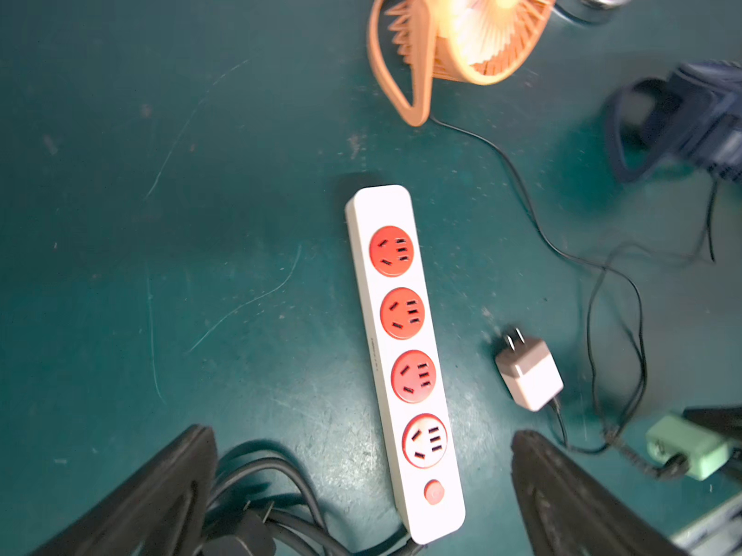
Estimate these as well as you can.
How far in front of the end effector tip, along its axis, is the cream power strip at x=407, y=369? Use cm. 11.1 centimeters.
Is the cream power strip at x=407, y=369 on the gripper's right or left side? Right.
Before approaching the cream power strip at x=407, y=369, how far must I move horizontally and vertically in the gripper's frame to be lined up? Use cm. Right 3.2 centimeters and down 7.6 centimeters.
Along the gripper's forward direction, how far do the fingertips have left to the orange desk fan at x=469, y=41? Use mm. 201 millimeters.
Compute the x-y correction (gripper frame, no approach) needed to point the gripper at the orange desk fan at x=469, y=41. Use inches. Right 2.9 inches and up 4.9 inches.
